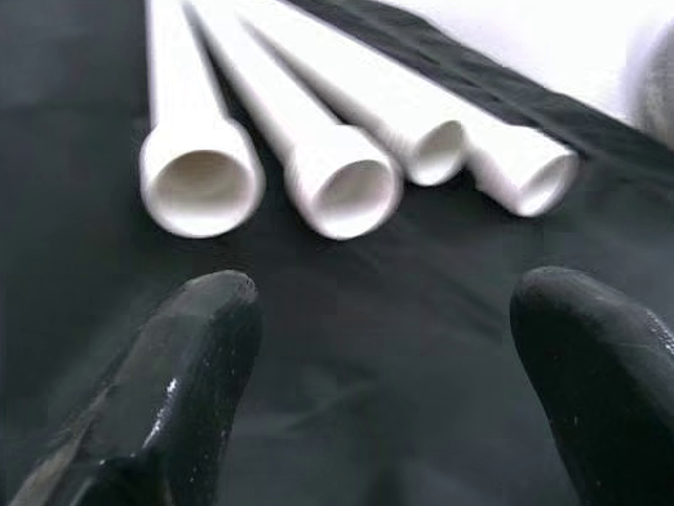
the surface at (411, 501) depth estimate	16.1 cm.
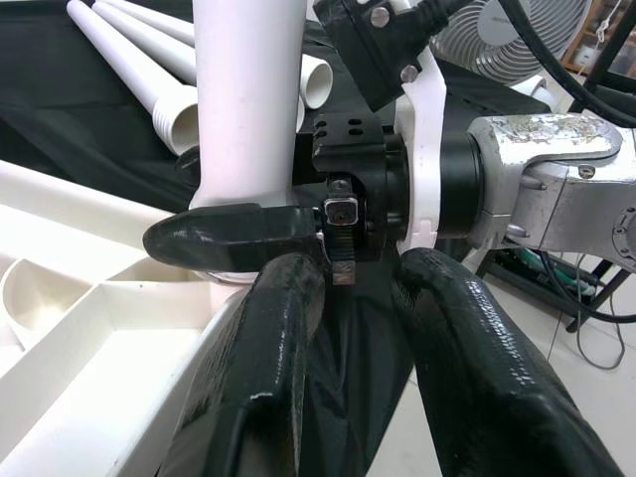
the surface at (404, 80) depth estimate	12.0 cm.
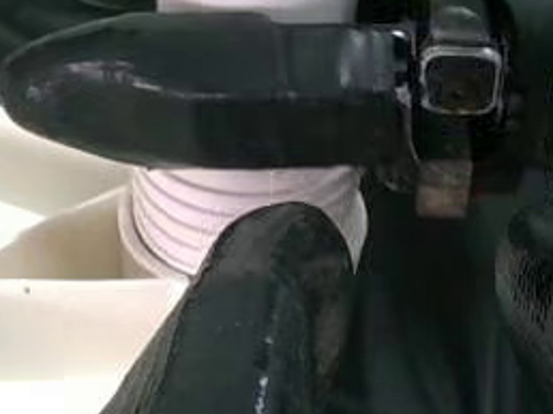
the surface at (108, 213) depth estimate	16.2 cm.
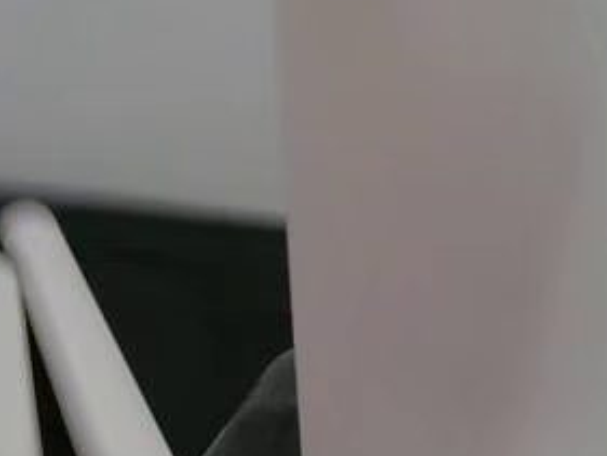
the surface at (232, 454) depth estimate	6.8 cm.
